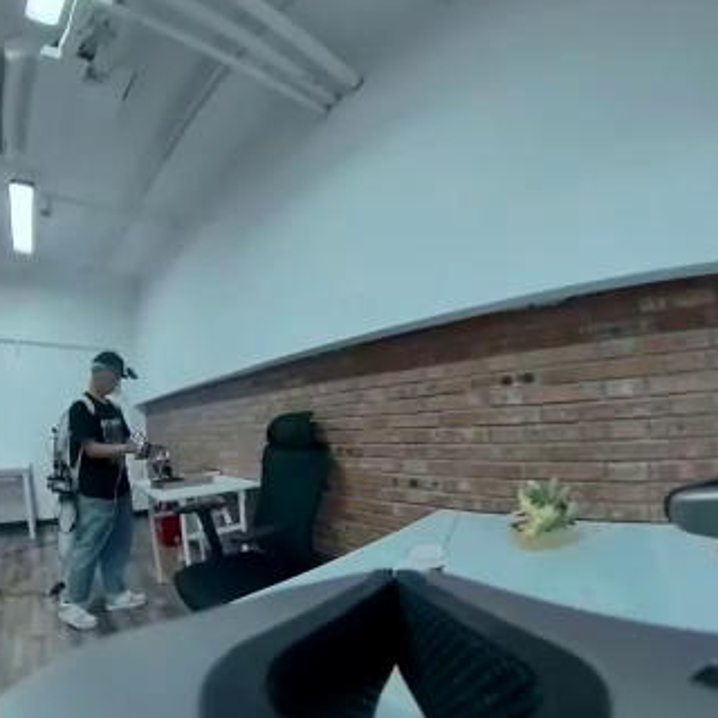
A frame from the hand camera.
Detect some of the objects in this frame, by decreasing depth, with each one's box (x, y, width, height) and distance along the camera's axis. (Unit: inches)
1. red bin: [155, 512, 27, 35]; 109.0 in
2. white table: [137, 473, 123, 110]; 63.5 in
3. black office chair: [175, 413, 155, 197]; 57.8 in
4. green potted plant: [512, 480, 67, 70]; 29.9 in
5. white cup: [399, 545, 50, 27]; 22.2 in

